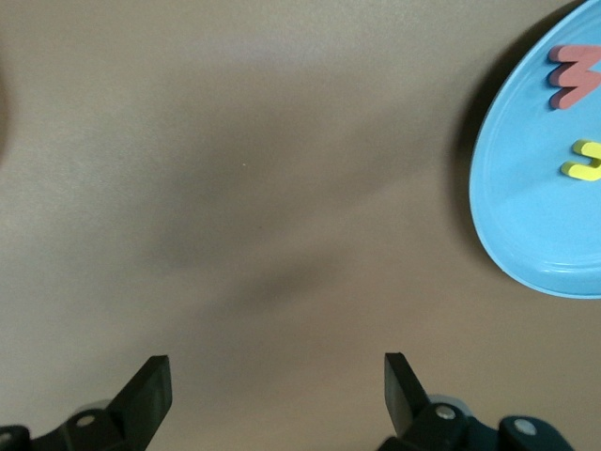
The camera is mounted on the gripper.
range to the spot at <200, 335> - 300 mm
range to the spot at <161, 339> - 302 mm
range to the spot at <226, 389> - 326 mm
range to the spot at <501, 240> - 244 mm
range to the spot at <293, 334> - 298 mm
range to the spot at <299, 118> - 226 mm
